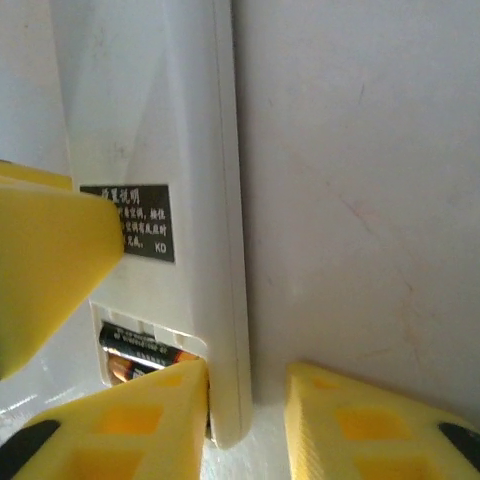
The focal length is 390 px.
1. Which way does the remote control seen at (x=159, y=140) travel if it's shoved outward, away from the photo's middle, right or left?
Left.
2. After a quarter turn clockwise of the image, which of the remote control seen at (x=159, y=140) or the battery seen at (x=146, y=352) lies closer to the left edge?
The battery.
